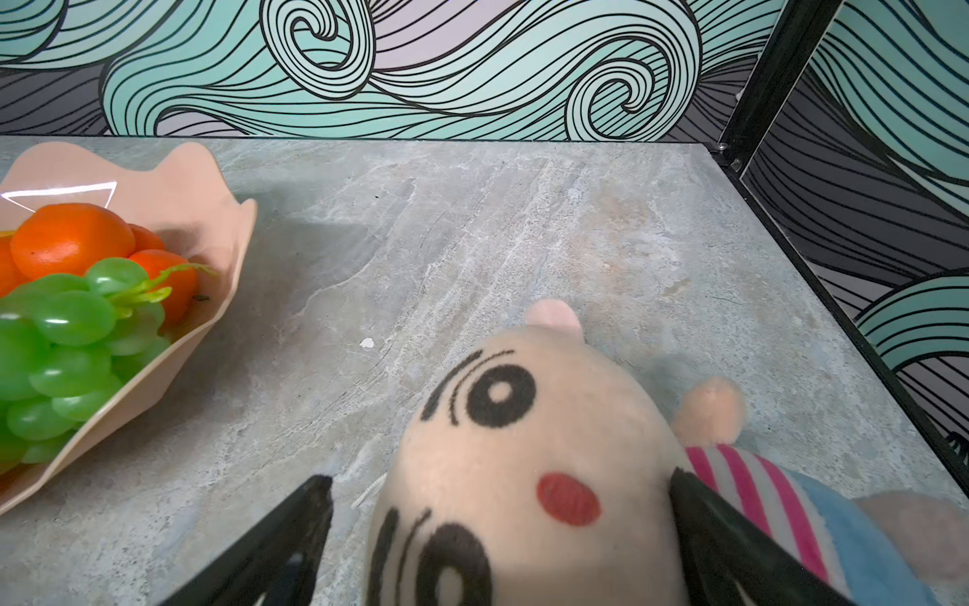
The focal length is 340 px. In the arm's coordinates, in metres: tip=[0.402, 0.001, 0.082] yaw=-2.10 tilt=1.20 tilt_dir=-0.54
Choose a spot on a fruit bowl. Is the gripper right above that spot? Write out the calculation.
Fruit bowl: at (176, 198)
Going straight down, the gripper lands at: (488, 546)
Error right in the image ≈ -0.222 m
Error up in the image ≈ 0.180 m
Image right, in the arm's axes = (cos(yaw), sin(yaw)) = (cos(-2.10), sin(-2.10)) = (-0.505, -0.863)
Image up, in the arm's axes = (-sin(yaw), cos(yaw)) = (0.863, -0.505)
Move = error right × image right + error up × image up = -0.222 × (-0.505, -0.863) + 0.180 × (0.863, -0.505) = (0.267, 0.101) m
New position = tip + move = (0.402, 0.001) + (0.267, 0.101) = (0.669, 0.102) m
Distance to move = √(0.267² + 0.101²) = 0.285 m
Lined up (within 0.02 m)? 0.285 ≥ 0.02, so no
